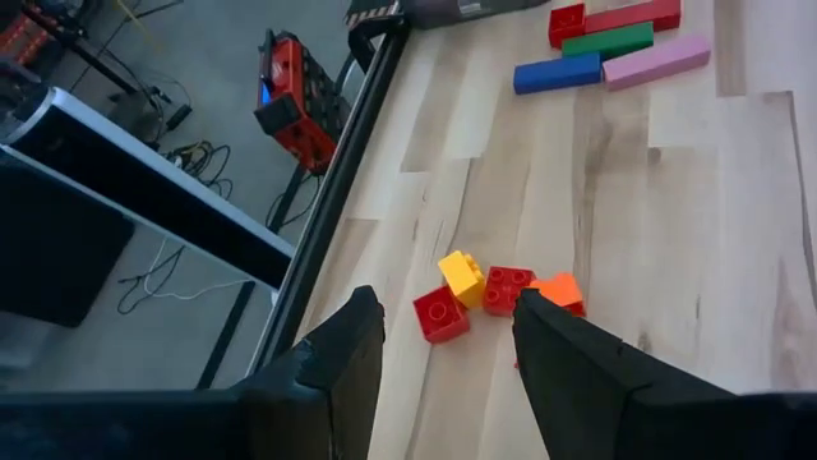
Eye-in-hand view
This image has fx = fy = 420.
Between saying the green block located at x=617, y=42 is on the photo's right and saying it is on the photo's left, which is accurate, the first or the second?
the first

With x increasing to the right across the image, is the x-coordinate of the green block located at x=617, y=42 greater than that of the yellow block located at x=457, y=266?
yes

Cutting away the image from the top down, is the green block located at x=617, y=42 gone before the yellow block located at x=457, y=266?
yes

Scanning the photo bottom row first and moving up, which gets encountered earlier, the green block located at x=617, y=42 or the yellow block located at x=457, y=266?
the yellow block

